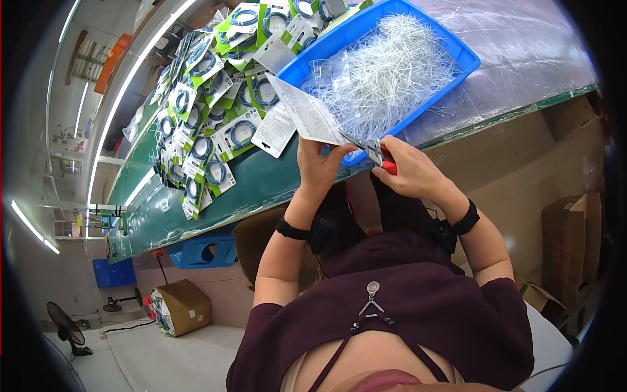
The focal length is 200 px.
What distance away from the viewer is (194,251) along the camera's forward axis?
3.448 ft

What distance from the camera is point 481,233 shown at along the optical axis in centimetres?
22.6

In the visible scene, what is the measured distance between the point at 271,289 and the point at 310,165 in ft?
0.770

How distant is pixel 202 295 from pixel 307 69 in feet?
6.623

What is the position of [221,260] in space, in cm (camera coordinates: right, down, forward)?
(-65.3, 49.3, 127.5)

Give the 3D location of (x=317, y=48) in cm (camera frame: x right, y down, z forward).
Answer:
(1.3, -34.9, 40.0)

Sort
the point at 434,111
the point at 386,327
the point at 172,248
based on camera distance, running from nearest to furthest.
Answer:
the point at 386,327
the point at 434,111
the point at 172,248

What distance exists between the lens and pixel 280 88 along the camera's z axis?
0.688ft

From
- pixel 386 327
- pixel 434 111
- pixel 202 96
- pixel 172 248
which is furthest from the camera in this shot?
pixel 172 248

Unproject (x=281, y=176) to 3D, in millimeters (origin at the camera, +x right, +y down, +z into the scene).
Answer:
(-78, -41, 518)

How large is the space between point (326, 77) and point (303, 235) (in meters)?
0.378

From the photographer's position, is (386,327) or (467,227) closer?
(386,327)

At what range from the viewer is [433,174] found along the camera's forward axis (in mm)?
256

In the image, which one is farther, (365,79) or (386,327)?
(365,79)

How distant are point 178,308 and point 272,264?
164.6cm

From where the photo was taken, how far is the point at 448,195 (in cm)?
24.6

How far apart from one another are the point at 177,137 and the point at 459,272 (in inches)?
35.48

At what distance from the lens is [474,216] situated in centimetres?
23.0

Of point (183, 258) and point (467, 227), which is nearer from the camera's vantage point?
point (467, 227)

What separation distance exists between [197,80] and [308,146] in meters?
0.420

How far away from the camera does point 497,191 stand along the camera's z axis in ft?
2.668

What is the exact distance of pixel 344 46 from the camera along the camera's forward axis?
16.59 inches

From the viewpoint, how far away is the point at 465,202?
240 millimetres
